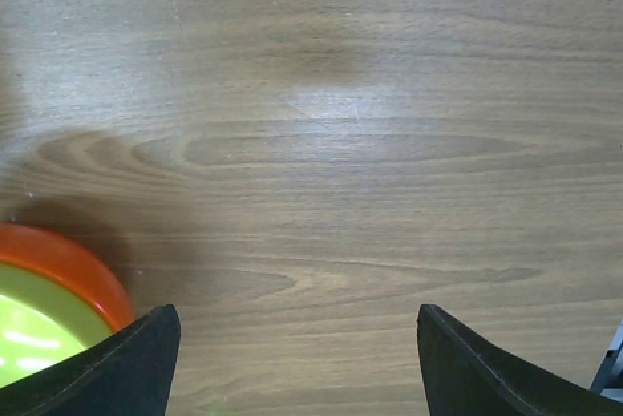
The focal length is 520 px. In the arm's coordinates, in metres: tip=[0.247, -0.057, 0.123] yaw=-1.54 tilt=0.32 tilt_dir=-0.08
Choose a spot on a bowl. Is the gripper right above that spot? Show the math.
Bowl: pixel (40, 251)
Spot straight below the gripper: (294, 164)
Error right in the image: about -0.103 m
Error up in the image: about -0.015 m
Image right, in the arm's axes = (cos(yaw), sin(yaw)) = (cos(-1.54), sin(-1.54)) = (0.031, -1.000)
Image up, in the arm's axes = (-sin(yaw), cos(yaw)) = (1.000, 0.031)
Move = error right * image right + error up * image up = -0.103 * (0.031, -1.000) + (-0.015) * (1.000, 0.031) = (-0.018, 0.103) m
New position = tip + move = (0.247, -0.057) + (-0.018, 0.103) = (0.229, 0.046) m
Length of the move = sqrt((-0.018)^2 + 0.103^2) = 0.105 m
Lined up (within 0.02 m)? 0.105 >= 0.02, so no
